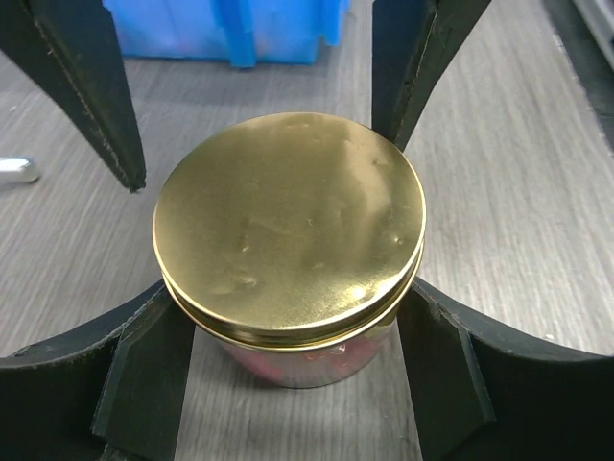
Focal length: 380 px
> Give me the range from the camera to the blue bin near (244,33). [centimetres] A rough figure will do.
24 centimetres.
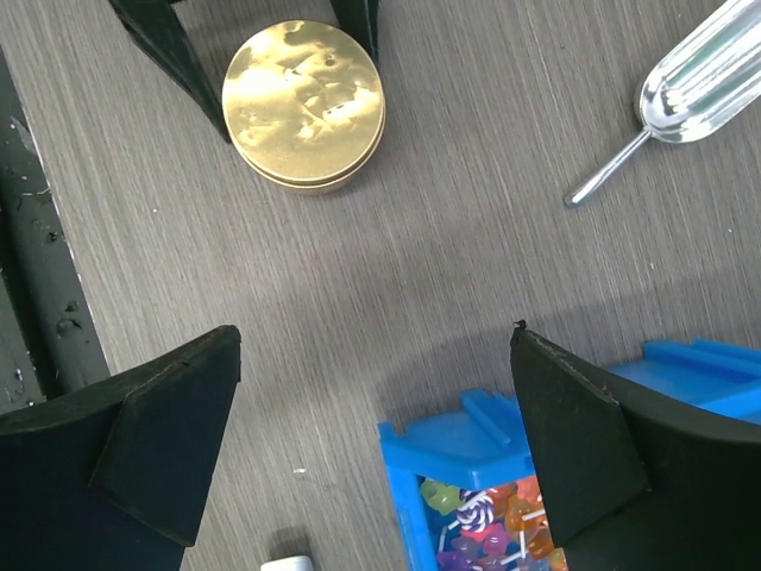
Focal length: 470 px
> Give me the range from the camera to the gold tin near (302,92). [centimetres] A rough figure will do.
23 centimetres.
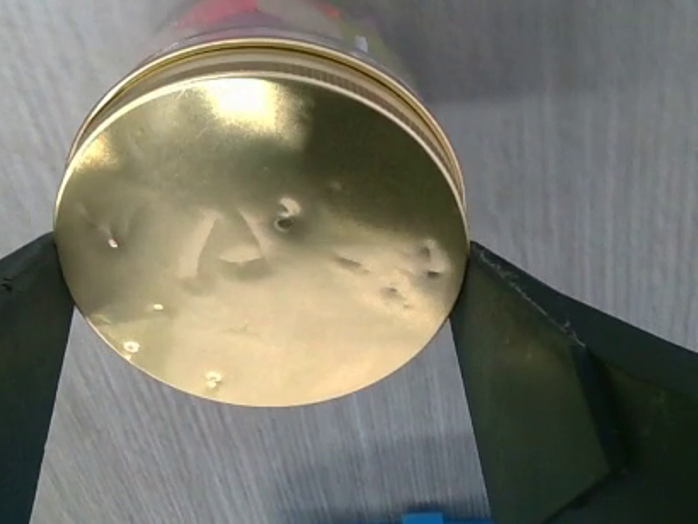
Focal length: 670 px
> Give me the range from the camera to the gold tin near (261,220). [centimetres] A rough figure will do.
12 centimetres.
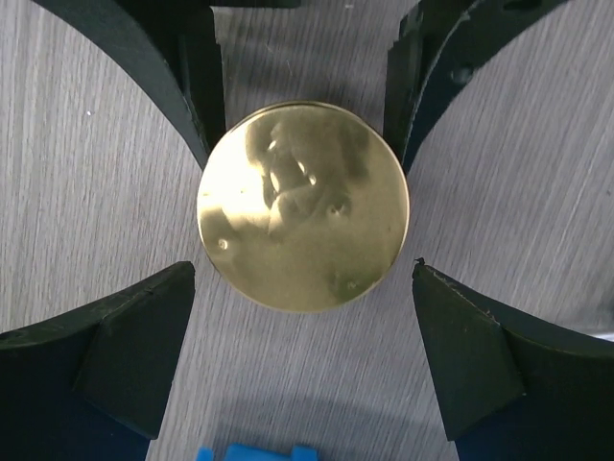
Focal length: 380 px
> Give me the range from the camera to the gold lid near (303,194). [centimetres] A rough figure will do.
14 centimetres.
